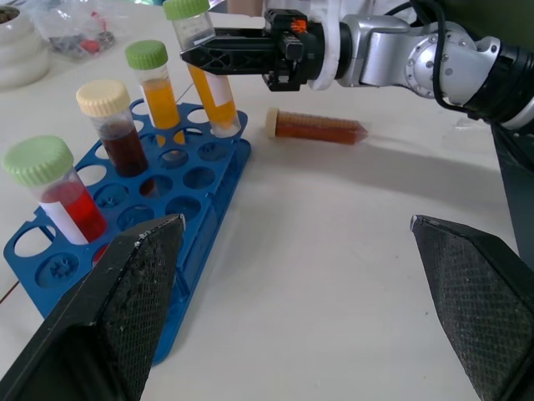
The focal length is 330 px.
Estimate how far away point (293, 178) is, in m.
0.34
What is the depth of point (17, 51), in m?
0.44
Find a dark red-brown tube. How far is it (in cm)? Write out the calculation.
Pixel: (317, 127)
Opposite edges: (266, 121), (365, 137)
Span in pixels = √((365 - 266)² + (137 - 121)²) = 100 px
Actual span ≈ 11.1 cm
Depth = focal length × actual span / span in pixels = 330 × 11.1 / 100 = 36.6 cm
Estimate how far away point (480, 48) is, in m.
0.27
